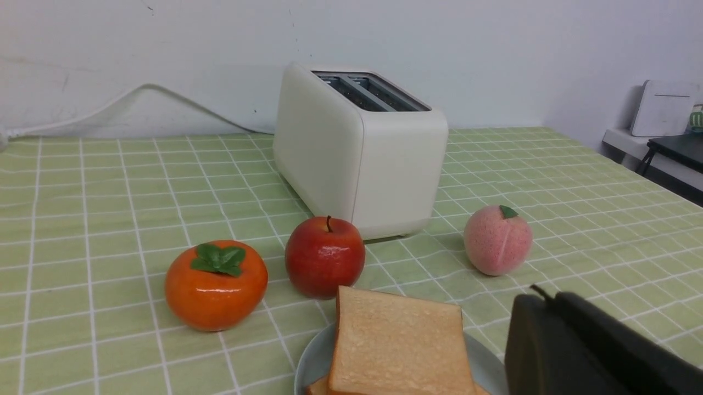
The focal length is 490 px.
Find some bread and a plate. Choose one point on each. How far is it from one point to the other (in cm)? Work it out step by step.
Bread: at (399, 340), depth ≈ 40.4 cm
Plate: at (485, 365), depth ≈ 43.4 cm
Offset across the image ≈ 8.4 cm
Depth offset = 43.4 − 40.4 = 3.0 cm
Straight-line distance = √(offset across the image² + depth offset²) = √(8.4² + 3.0²) = 8.9 cm
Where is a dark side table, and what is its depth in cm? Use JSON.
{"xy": [678, 151], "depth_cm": 118.7}
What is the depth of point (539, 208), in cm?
76.4
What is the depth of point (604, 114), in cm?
126.3
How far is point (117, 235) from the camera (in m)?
0.513
